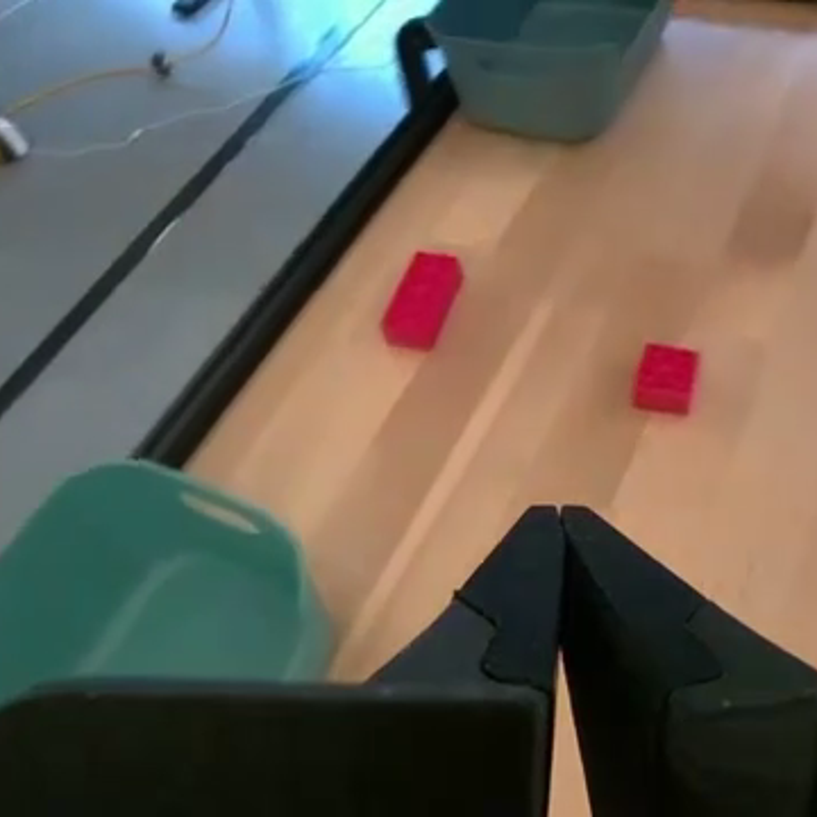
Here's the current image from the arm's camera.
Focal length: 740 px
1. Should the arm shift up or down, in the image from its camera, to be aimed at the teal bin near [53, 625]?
Per the wrist feed, pointing the jaws at the teal bin needs a move down.
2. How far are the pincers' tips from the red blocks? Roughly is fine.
The gap from the gripper tips to the red blocks is around 37 cm.
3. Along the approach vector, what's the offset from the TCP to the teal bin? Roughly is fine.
The approach depth from the fingertips to the teal bin is about 20 cm.
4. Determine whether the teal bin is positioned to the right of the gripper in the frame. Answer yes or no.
no
